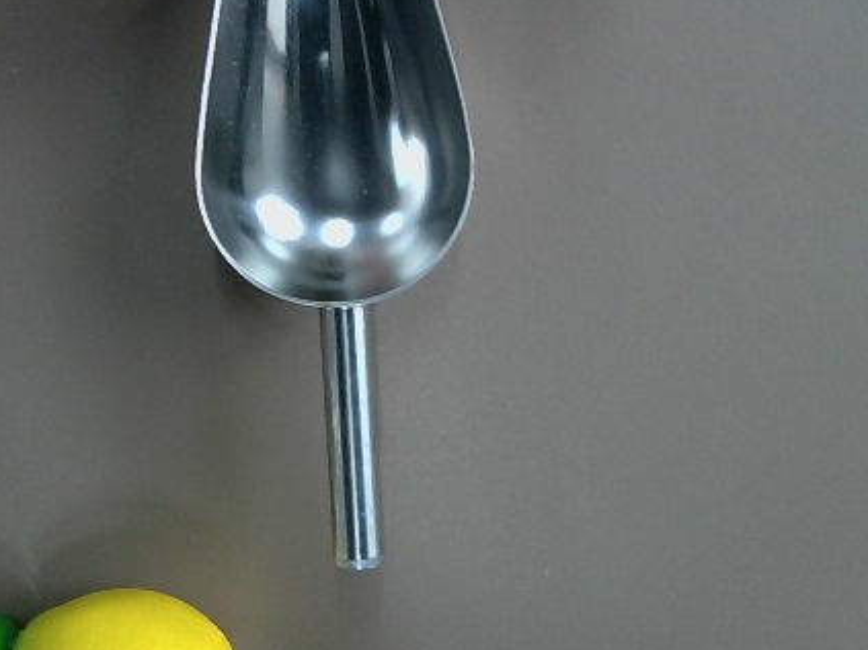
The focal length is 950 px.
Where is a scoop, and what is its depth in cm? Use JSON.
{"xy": [335, 156], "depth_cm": 34.8}
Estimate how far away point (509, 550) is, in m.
0.398
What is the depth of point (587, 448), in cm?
39.0
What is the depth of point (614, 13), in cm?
36.4
